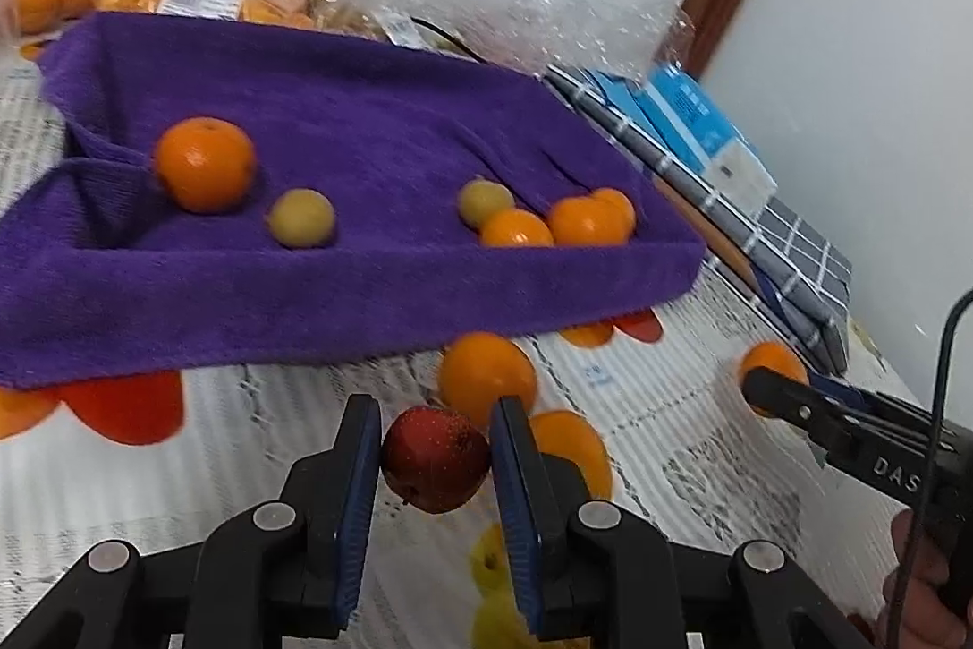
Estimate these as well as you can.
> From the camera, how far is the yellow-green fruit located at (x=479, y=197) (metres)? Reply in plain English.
The range from the camera to the yellow-green fruit located at (x=479, y=197) is 0.263 metres.
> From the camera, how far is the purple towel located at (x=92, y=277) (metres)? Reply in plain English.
The range from the camera to the purple towel located at (x=92, y=277) is 0.127 metres.
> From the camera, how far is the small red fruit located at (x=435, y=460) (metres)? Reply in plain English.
The range from the camera to the small red fruit located at (x=435, y=460) is 0.110 metres.
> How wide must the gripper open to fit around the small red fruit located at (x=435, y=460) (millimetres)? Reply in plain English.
Width-wise, the small red fruit located at (x=435, y=460) comes in at 23 millimetres.
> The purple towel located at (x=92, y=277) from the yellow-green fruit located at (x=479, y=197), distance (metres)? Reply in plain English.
Measured in 3D, the distance from the purple towel located at (x=92, y=277) to the yellow-green fruit located at (x=479, y=197) is 0.181 metres.
